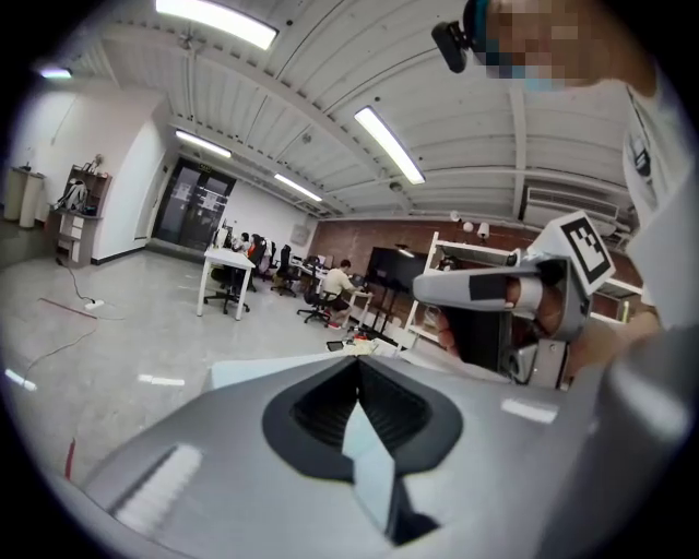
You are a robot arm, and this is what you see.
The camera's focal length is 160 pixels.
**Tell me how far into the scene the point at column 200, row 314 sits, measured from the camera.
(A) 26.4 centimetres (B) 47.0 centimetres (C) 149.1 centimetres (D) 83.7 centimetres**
C

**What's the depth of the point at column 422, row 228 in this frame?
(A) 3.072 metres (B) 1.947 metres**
A

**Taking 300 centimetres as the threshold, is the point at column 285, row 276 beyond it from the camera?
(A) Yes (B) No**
A

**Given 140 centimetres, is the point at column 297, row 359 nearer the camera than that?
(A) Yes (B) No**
A

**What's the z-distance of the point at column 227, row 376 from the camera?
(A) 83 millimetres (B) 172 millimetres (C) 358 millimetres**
C

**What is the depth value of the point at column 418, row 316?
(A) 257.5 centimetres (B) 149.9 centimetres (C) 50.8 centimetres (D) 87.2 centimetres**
A

